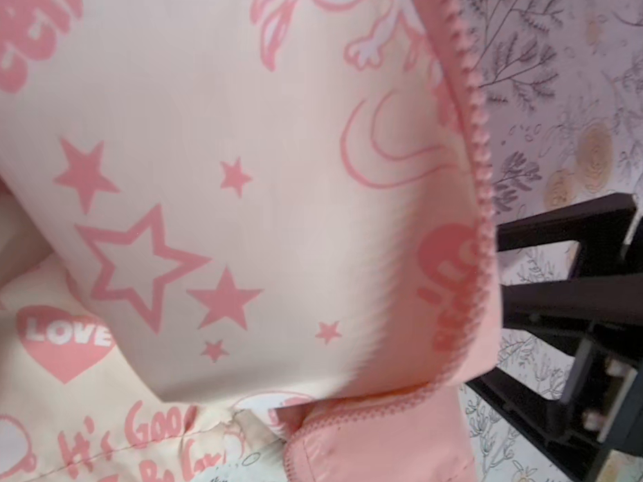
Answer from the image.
How far into the scene is the spot at (x=501, y=137), counting from the camera?
[1] 12.7 centimetres
[2] 98.8 centimetres
[3] 49.8 centimetres
[4] 25.1 centimetres
-> [4]
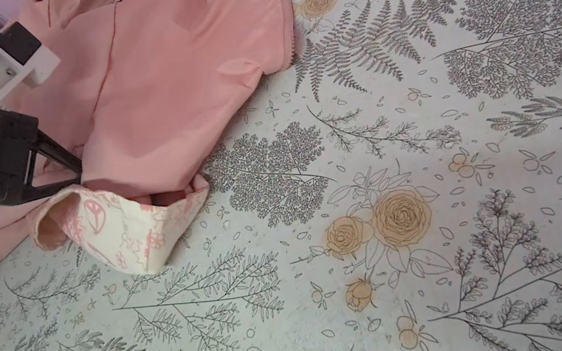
How far into the scene is the spot at (x=538, y=156), counting from the camera?
[1] 16.2 centimetres
[2] 23.5 centimetres
-> [2]
